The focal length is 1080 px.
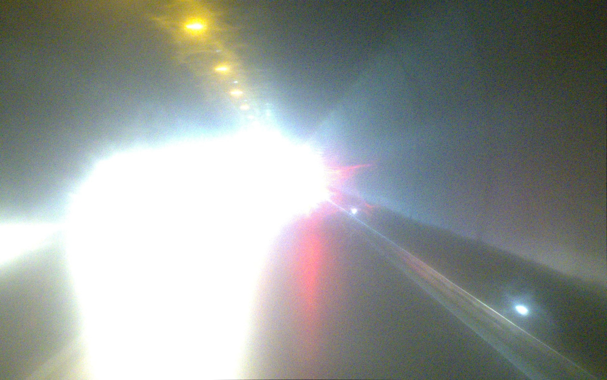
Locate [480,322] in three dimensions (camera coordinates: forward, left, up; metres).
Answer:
(10.23, -1.69, -1.27)

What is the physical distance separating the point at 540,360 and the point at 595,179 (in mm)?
4510

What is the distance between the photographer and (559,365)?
26.3 feet

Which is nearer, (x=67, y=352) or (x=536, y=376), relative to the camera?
(x=536, y=376)

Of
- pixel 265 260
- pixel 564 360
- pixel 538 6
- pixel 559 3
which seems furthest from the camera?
pixel 265 260

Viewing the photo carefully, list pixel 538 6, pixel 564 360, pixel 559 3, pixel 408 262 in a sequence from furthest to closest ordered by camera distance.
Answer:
pixel 408 262 > pixel 538 6 > pixel 559 3 > pixel 564 360

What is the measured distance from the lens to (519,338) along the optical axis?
8890mm

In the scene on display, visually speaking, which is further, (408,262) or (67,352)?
(408,262)

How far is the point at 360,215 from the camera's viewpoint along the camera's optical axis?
89.0ft

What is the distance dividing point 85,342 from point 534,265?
7128 mm

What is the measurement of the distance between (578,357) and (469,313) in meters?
3.20

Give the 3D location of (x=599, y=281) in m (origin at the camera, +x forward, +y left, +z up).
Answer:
(11.64, -3.20, -1.02)

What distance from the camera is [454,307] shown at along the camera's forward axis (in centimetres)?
1147

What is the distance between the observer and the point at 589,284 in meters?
12.1

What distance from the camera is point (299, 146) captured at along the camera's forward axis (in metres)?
27.2

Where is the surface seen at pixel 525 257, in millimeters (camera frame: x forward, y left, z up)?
(14950, -3088, -975)

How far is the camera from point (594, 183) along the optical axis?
12.5 meters

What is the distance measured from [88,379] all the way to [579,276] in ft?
22.7

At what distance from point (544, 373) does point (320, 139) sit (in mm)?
19460

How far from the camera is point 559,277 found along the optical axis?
499 inches

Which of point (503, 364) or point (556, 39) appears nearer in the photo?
point (503, 364)

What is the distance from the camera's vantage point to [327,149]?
1070 inches

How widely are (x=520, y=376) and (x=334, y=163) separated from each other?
1943cm
